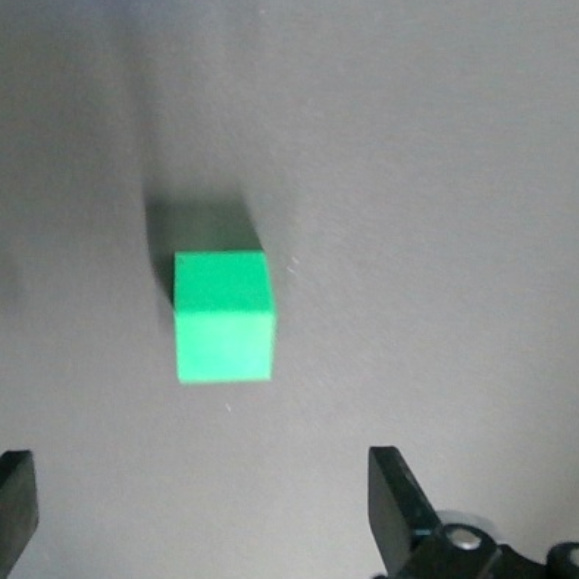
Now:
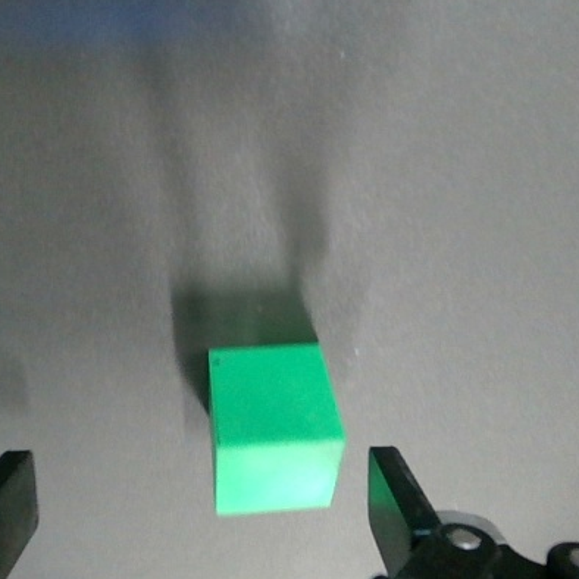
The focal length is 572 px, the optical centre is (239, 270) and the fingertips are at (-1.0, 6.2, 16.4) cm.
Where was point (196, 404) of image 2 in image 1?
[165, 300]
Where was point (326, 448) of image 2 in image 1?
[262, 320]
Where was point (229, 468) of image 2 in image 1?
[188, 338]
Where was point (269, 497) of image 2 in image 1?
[221, 367]
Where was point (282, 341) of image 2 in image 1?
[233, 247]
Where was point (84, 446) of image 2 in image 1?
[76, 340]
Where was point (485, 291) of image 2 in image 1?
[396, 202]
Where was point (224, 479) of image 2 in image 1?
[183, 349]
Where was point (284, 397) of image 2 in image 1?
[233, 290]
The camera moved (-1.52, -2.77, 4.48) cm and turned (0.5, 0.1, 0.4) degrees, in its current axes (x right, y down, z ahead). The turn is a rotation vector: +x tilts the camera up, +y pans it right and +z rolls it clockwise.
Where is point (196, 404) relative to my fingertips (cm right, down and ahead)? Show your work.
Same point in image 1: (165, 300)
Lens distortion: small
Without the rotation = (165, 300) rotated by (-0.5, -0.1, -0.4) degrees = (164, 306)
Shift in y = 306 − 404 = -98 px
Pixels from centre = 306 − 270 = 36 px
Depth = (focal length × move down − pixels from centre × move ahead) ÷ shift = (572 × (-2.77) − 36 × 4.48) ÷ (-98) = (-1584.44 − 161.28) ÷ (-98) = -1745.72 ÷ (-98) = 17.8 cm
Right of the camera = (x − centre x) × depth ÷ focal length = (196 − 239) × 17.8 ÷ 572 = -1.3 cm
Down from the camera = (y − centre y) × depth ÷ focal length = (404 − 270) × 17.8 ÷ 572 = 4.2 cm
From the fingertips = (right, down, depth) − fingertips = (-1.3, 4.2, 17.8) − (-1.0, 6.2, 16.4) = (-0.3, -2.0, 1.4) cm
Between the fingers? no
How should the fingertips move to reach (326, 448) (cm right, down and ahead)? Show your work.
Same point in image 1: (262, 320)
Lens distortion: small
Without the rotation = (262, 320) rotated by (-0.5, -0.1, -0.4) degrees = (261, 325)
Shift in y = 325 − 448 = -123 px
Pixels from centre = 325 − 270 = 55 px
Depth = (focal length × move down − pixels from centre × move ahead) ÷ shift = (572 × (-2.77) − 55 × 4.48) ÷ (-123) = (-1584.44 − 246.4) ÷ (-123) = -1830.84 ÷ (-123) = 14.9 cm
Right of the camera = (x − centre x) × depth ÷ focal length = (326 − 239) × 14.9 ÷ 572 = 2.3 cm
Down from the camera = (y − centre y) × depth ÷ focal length = (448 − 270) × 14.9 ÷ 572 = 4.6 cm
From the fingertips = (right, down, depth) − fingertips = (2.3, 4.6, 14.9) − (-1.0, 6.2, 16.4) = (3.3, -1.6, -1.5) cm
Between the fingers? maybe
